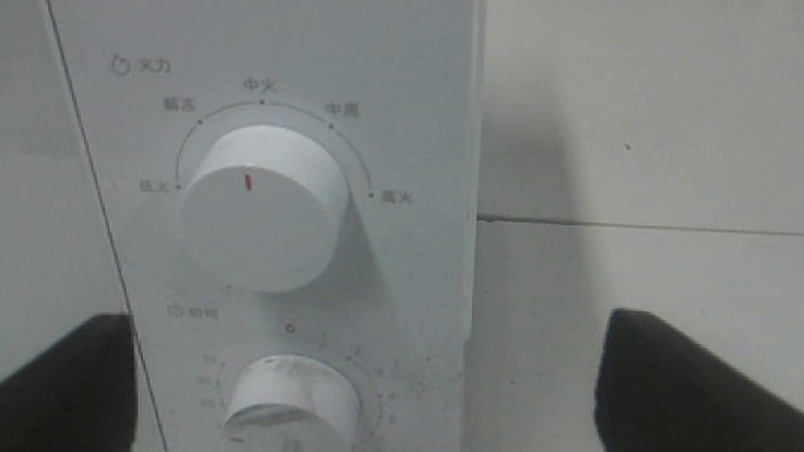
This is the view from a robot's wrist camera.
Question: If the dial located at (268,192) were pushed sideways toward the image's middle, would it go left or right?
Answer: right

Question: Is the dial's pixel x-coordinate less than half the image width?
Answer: yes

